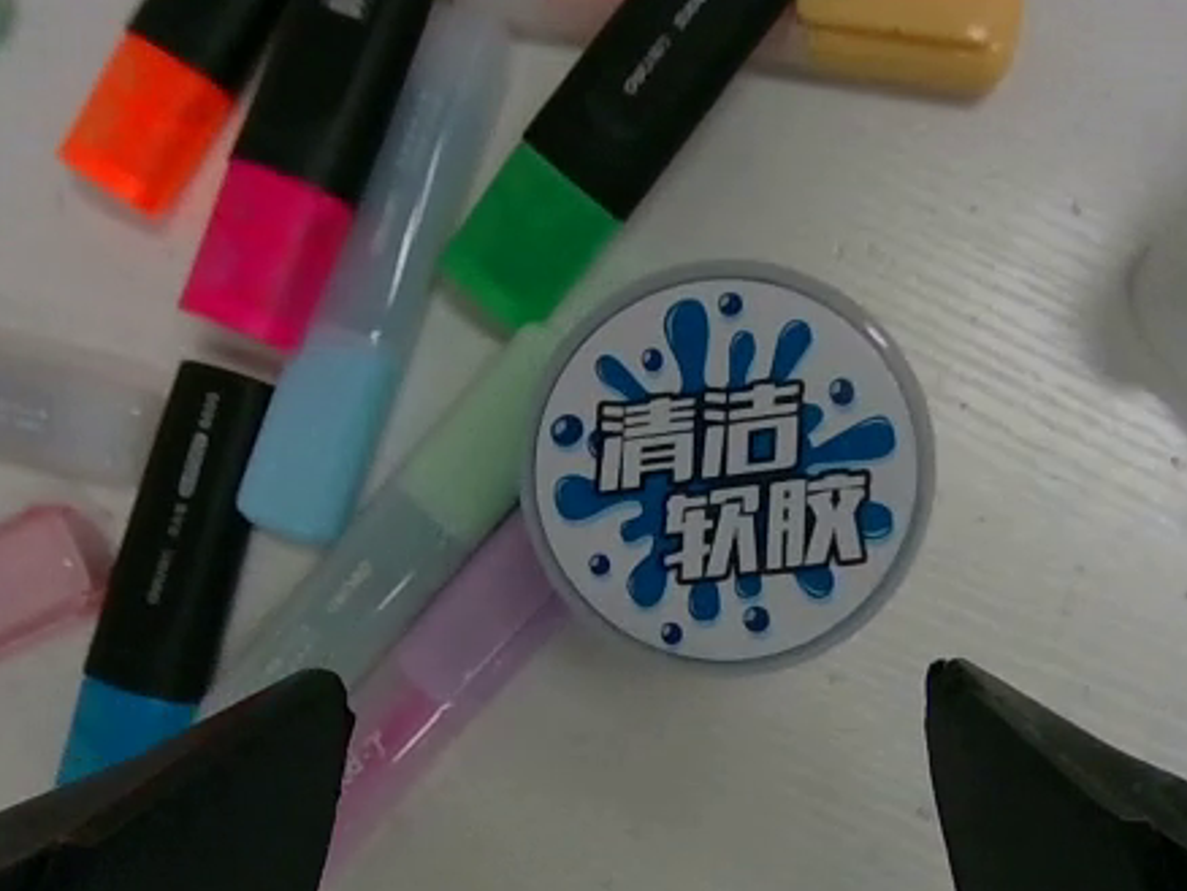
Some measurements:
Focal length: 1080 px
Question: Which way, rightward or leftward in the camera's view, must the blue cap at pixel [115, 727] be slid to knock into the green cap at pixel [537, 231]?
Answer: Rightward

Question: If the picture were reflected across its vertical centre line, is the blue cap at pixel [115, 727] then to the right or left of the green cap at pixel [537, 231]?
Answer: Right

